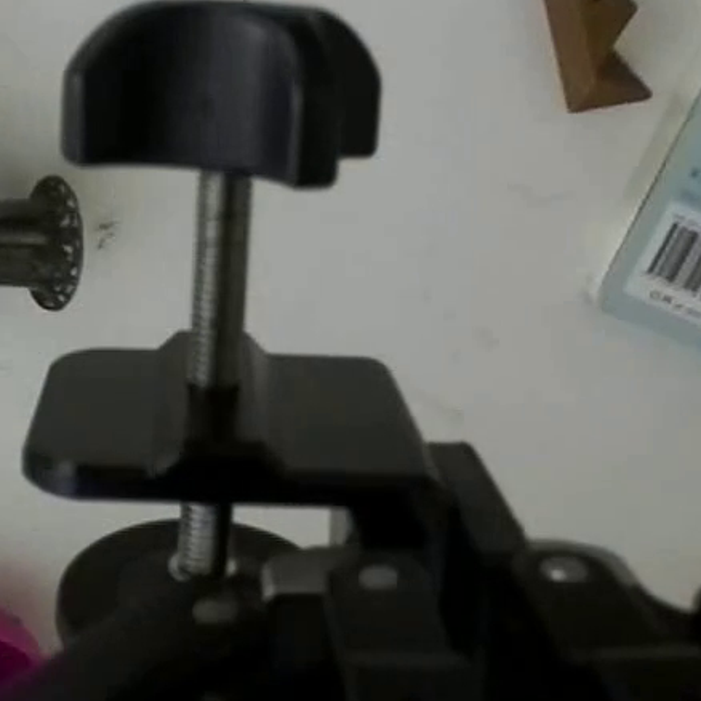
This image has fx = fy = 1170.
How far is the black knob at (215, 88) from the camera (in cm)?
13.8
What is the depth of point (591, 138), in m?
0.415
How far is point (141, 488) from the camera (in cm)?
14.1
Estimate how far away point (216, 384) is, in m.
0.154
